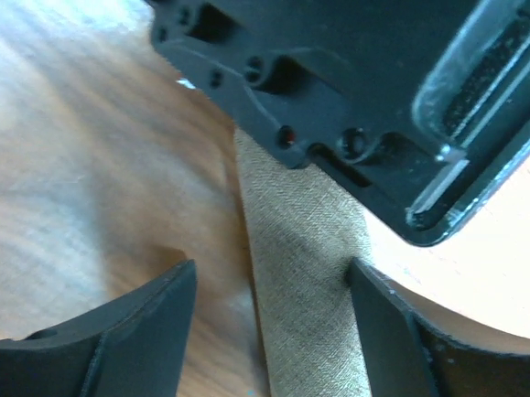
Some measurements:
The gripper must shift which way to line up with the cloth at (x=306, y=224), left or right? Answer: right
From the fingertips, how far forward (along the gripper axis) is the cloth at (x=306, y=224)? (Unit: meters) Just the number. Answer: 0.011
